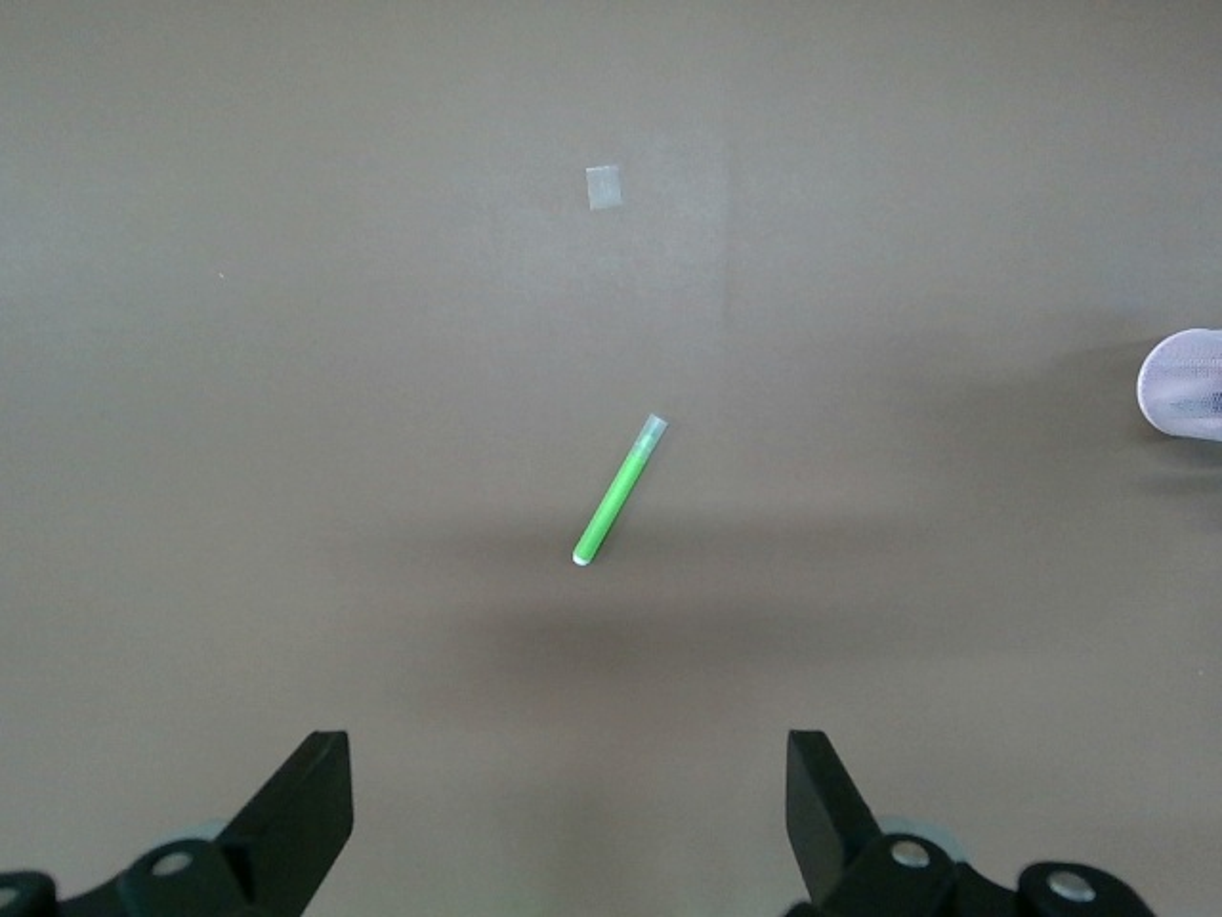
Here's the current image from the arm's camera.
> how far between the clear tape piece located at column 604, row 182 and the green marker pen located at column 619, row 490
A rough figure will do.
23 centimetres
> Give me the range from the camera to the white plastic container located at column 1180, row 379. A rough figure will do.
55 centimetres
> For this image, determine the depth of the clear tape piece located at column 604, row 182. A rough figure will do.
55 centimetres
